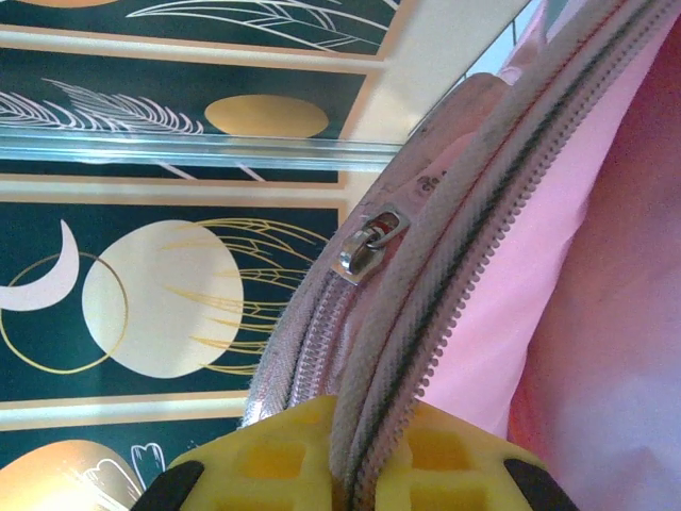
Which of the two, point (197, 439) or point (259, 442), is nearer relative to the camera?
point (259, 442)

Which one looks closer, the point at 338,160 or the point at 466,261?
the point at 466,261

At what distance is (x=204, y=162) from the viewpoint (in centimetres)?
69.7

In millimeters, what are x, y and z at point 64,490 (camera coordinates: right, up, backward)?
(-422, -352, -636)

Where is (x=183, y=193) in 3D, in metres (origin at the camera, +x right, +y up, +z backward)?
(-0.260, 0.111, -0.696)

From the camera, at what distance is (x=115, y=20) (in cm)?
39.2

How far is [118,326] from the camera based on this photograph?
2.189 ft

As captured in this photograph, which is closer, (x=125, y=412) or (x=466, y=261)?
(x=466, y=261)

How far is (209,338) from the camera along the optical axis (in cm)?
69.1

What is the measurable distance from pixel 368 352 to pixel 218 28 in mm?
432

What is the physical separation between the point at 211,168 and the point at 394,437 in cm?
70.3

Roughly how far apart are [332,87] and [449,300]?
513 mm

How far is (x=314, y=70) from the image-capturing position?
1.596ft

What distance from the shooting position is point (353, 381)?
0.229 ft

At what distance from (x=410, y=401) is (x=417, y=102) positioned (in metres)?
0.562

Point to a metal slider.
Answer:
(371,240)

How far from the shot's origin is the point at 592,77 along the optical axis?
0.068 meters

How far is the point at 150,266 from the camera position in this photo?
2.236 ft
